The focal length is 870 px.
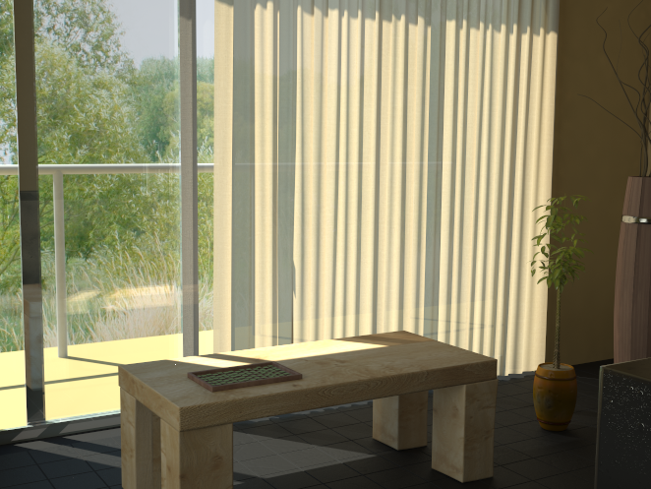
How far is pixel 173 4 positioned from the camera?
3.34 meters

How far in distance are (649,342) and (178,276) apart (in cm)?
190

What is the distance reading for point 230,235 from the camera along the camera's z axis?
333 centimetres

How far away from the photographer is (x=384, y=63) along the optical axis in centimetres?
361

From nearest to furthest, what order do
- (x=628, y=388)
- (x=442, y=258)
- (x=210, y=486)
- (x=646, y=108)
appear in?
(x=628, y=388) → (x=210, y=486) → (x=646, y=108) → (x=442, y=258)

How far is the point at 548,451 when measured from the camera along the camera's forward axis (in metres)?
3.18

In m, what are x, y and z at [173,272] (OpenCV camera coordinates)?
(-0.60, 0.11, 3.45)

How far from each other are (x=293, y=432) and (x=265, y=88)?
132cm

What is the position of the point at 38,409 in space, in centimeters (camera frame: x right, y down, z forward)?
(-107, 62, 322)

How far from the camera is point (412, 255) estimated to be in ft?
12.5

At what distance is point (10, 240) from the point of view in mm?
3109

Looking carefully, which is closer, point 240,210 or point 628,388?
point 628,388

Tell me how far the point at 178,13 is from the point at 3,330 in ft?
4.47

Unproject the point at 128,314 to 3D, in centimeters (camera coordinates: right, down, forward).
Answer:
(-77, 27, 337)

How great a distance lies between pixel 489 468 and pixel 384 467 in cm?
35

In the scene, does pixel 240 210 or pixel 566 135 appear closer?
pixel 240 210

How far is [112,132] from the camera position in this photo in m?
3.27

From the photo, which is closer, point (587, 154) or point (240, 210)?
point (240, 210)

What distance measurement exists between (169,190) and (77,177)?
0.37 m

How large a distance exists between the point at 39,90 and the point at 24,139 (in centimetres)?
19

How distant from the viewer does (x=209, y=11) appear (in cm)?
345

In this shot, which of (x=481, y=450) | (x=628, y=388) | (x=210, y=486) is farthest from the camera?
(x=481, y=450)

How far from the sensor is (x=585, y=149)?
14.2 ft
